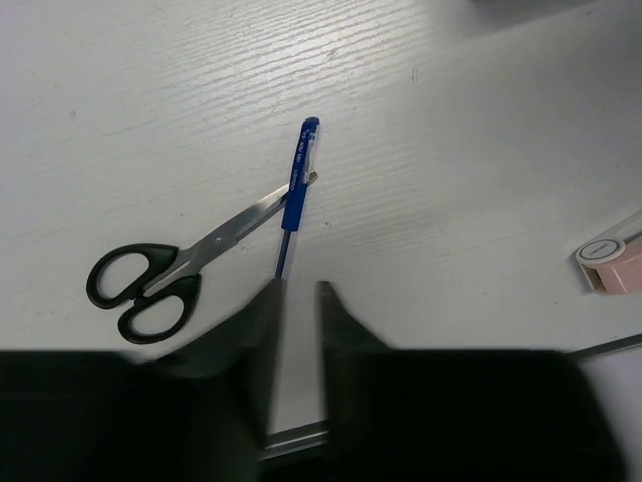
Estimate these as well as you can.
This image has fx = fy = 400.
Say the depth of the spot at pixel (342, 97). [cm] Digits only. 22.6
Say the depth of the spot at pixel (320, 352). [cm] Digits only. 26.3
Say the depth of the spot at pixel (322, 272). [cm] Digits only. 25.0
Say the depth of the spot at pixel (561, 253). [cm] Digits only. 25.1
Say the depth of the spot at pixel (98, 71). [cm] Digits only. 21.9
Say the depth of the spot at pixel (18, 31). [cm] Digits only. 21.4
